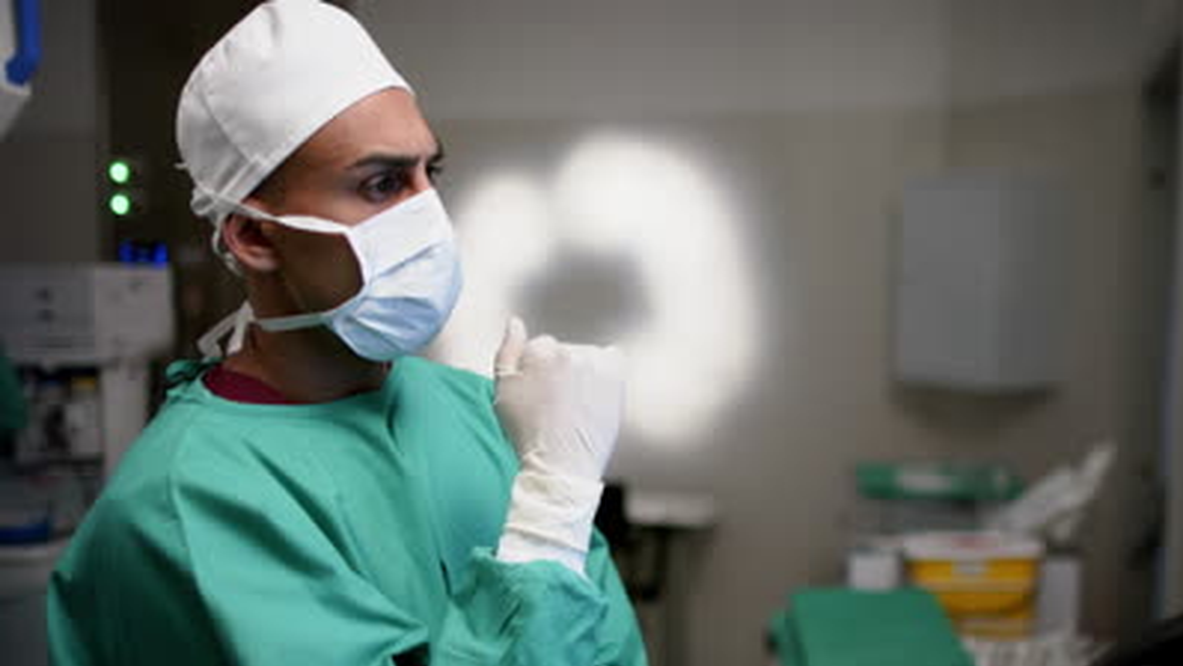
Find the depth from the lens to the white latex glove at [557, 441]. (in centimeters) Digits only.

86.1

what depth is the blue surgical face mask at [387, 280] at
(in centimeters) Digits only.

87.3

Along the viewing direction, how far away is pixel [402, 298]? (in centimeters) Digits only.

88.3

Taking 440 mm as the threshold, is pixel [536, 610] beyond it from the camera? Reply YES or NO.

YES

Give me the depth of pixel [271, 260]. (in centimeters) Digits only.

86.9

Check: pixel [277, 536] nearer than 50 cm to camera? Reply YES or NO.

NO

